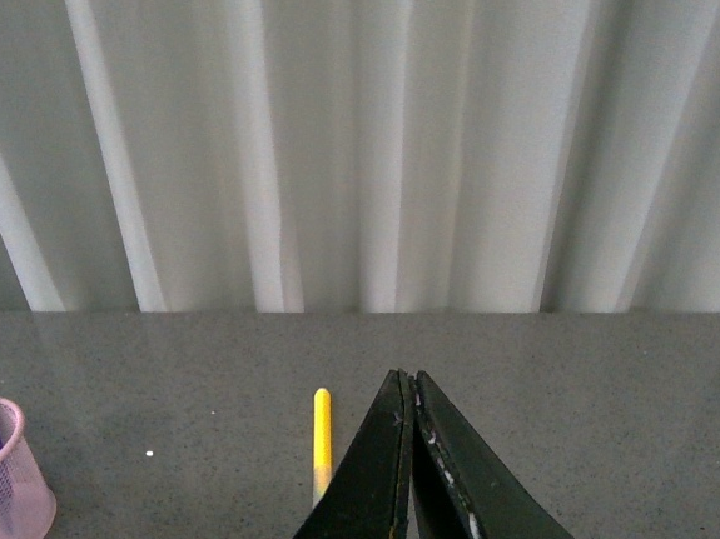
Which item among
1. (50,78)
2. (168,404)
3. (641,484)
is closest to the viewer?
(641,484)

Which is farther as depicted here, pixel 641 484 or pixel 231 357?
pixel 231 357

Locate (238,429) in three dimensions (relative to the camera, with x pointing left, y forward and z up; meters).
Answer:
(0.115, 0.470, -0.152)

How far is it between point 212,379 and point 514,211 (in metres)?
0.398

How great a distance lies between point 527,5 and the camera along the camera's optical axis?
49.4 centimetres

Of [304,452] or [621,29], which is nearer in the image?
[304,452]

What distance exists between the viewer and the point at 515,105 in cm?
54.4

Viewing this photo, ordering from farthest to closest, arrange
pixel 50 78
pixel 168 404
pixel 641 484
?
pixel 50 78 → pixel 168 404 → pixel 641 484

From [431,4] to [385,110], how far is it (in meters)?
0.111

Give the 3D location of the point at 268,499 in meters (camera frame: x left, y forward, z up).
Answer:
(0.075, 0.403, -0.188)

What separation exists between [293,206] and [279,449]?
0.271 metres

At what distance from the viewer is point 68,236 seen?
626 mm

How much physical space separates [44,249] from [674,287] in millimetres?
822

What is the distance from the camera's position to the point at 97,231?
2.144 ft

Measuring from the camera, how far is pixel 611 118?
562 millimetres

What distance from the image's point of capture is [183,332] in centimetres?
61.3

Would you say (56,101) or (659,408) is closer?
(659,408)

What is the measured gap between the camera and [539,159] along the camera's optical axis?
561 millimetres

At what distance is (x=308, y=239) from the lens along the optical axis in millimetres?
625

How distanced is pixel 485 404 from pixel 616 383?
15.2 centimetres

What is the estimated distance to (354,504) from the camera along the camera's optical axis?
6.4 cm

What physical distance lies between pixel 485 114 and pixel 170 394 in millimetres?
456

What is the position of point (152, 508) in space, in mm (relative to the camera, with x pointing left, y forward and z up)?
(168, 395, -193)
